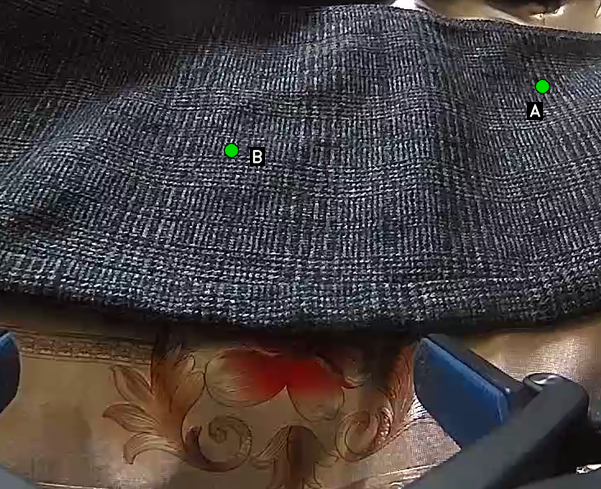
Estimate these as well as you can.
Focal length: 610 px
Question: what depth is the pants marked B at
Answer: The depth is 0.220 metres.

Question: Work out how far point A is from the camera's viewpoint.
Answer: Looks like 0.262 metres.

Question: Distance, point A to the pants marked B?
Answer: ~0.150 metres

